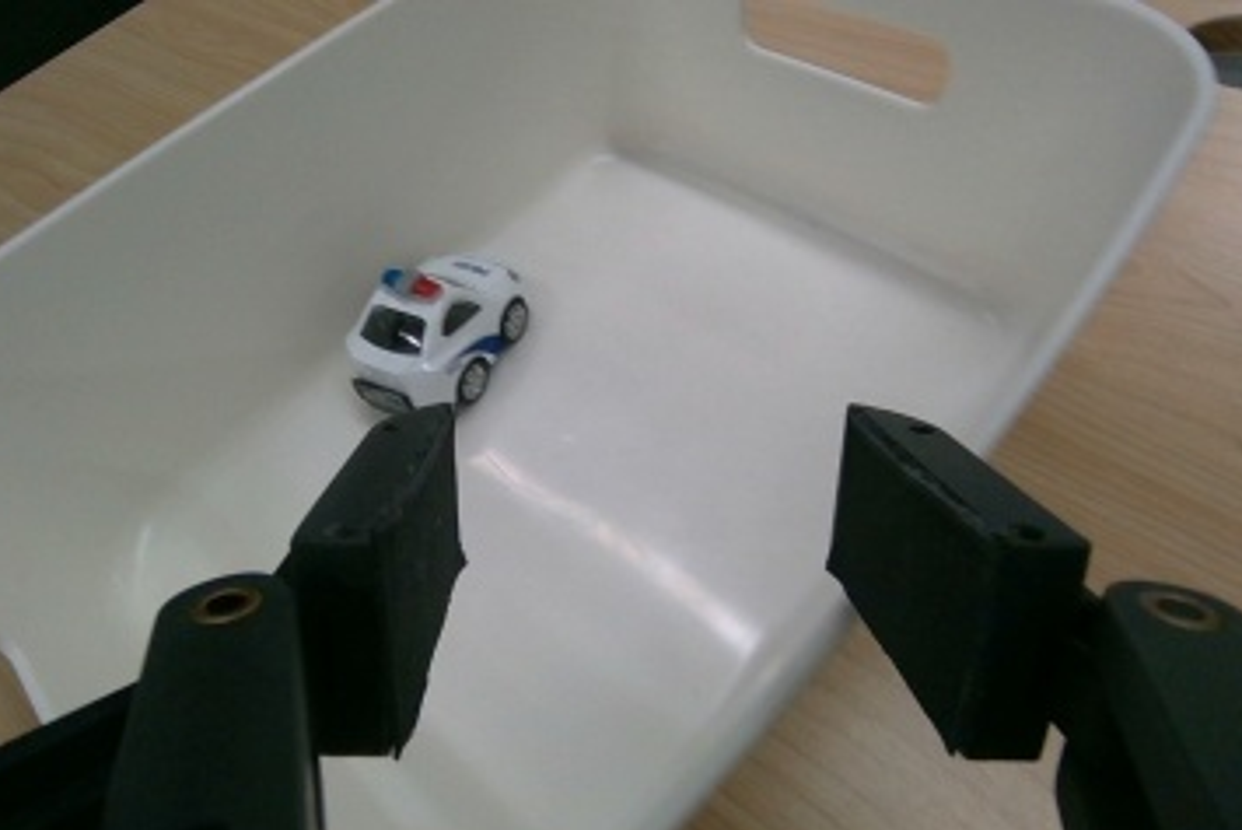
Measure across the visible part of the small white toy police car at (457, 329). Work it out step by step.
Actual size ≈ 5.9 cm
Edges: (346, 341), (527, 323)
Apparent size = √((527 - 346)² + (341 - 323)²) = 182 px
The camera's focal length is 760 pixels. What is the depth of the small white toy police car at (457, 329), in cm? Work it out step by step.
Distance = focal length × actual size / apparent size = 760 × 5.9 / 182 = 24.6 cm
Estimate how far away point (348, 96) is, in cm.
22.8
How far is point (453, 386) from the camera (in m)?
0.24
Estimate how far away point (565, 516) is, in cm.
22.4
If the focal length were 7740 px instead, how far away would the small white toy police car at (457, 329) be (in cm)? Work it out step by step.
Distance = focal length × actual size / apparent size = 7740 × 5.9 / 182 = 250.9 cm
